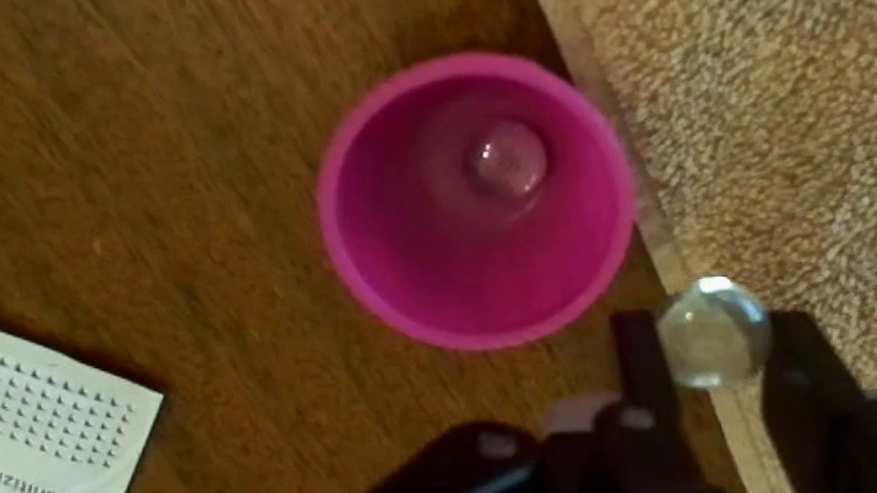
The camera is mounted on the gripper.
[INFO] grip width for the pink bowl at (473, 275): 0.062 m
